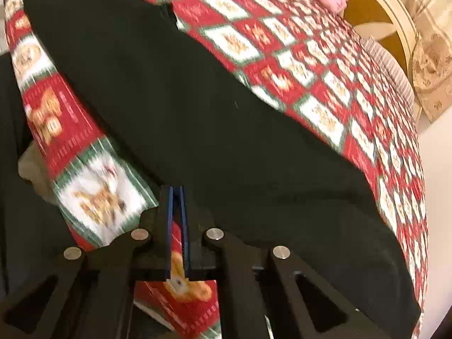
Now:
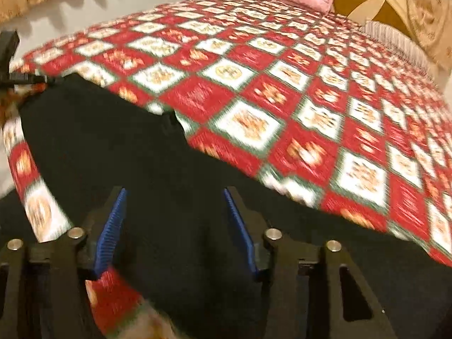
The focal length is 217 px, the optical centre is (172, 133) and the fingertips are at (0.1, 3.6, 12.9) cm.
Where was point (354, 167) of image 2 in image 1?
[316, 108]
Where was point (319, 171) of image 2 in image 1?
[285, 95]
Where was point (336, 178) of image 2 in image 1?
[299, 105]
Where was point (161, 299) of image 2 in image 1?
[124, 142]
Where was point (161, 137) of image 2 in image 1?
[158, 20]
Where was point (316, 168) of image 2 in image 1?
[283, 92]
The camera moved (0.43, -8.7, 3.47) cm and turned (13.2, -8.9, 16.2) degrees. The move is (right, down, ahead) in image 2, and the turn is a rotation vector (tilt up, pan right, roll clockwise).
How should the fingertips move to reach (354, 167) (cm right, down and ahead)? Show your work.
Same point in image 1: (316, 108)
Lens distortion: too large to triangulate
Depth ≈ 20.7 cm
Right of the camera ≈ 23.7 cm
Down from the camera ≈ 4.4 cm
From the fingertips = (right, down, depth) − fingertips = (23.7, 4.4, 20.7) − (0.1, 3.6, 12.9) = (23.6, 0.8, 7.8) cm
Between the fingers? no
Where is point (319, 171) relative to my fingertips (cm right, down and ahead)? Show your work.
Same point in image 1: (285, 95)
Lens distortion: too large to triangulate
Depth ≈ 21.4 cm
Right of the camera ≈ 17.6 cm
Down from the camera ≈ 4.6 cm
From the fingertips = (right, down, depth) − fingertips = (17.6, 4.6, 21.4) − (0.1, 3.6, 12.9) = (17.5, 1.0, 8.5) cm
Between the fingers? no
